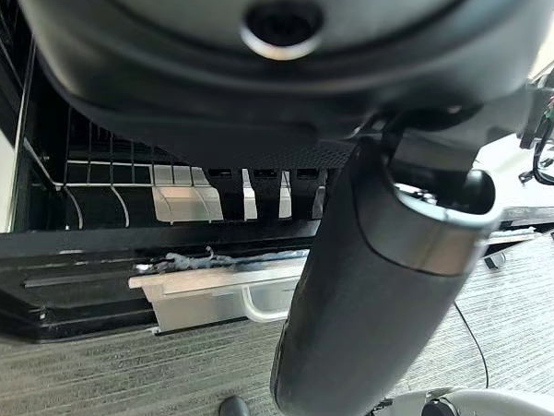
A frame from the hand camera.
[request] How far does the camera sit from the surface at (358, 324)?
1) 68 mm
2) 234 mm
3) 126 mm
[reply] 1)
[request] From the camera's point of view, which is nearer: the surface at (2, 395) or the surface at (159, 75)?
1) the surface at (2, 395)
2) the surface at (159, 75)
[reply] 2)
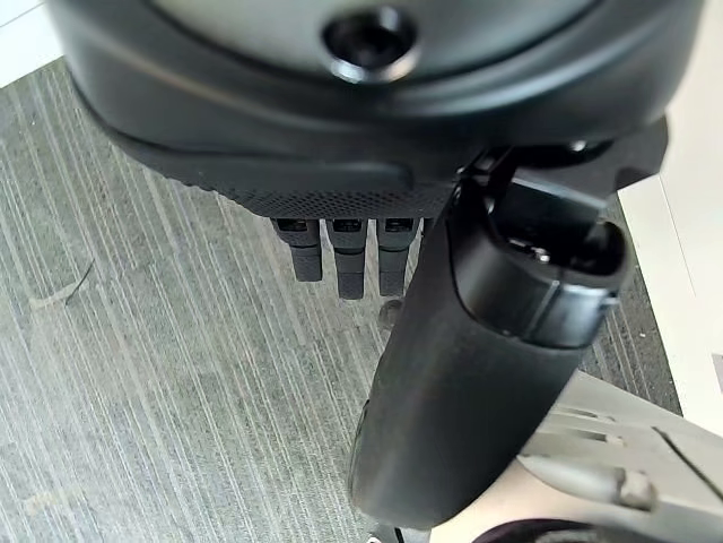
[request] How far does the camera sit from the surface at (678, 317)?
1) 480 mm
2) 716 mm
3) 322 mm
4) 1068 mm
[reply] 1)
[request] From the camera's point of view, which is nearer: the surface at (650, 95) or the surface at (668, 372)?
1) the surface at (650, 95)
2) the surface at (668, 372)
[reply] 1)
